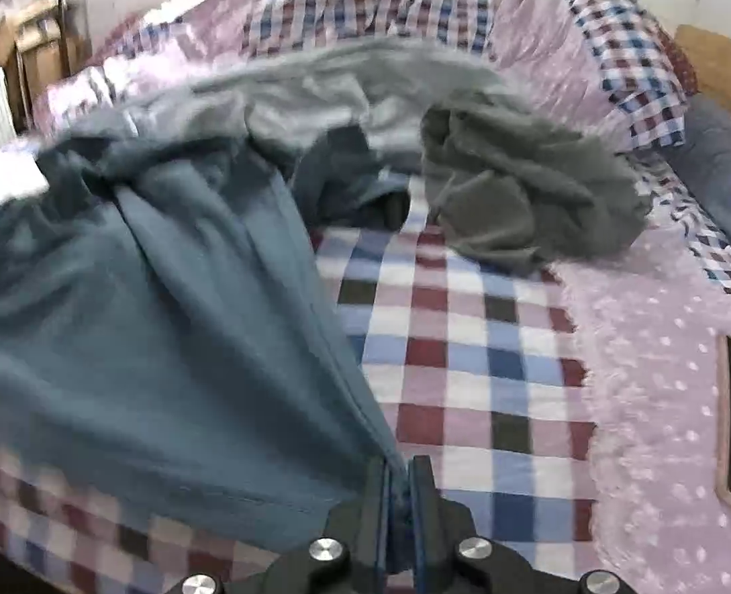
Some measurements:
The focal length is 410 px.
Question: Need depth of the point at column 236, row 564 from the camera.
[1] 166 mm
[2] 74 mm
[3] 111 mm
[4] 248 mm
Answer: [1]

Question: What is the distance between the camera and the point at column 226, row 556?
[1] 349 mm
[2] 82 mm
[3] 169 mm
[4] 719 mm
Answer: [3]

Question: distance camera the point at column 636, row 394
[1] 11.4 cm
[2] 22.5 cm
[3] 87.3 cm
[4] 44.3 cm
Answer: [2]

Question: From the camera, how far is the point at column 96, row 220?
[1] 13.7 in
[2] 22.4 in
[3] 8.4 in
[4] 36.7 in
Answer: [1]

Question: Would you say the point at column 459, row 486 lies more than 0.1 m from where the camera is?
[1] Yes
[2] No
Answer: [1]

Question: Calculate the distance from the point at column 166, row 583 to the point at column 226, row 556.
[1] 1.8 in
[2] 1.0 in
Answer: [1]

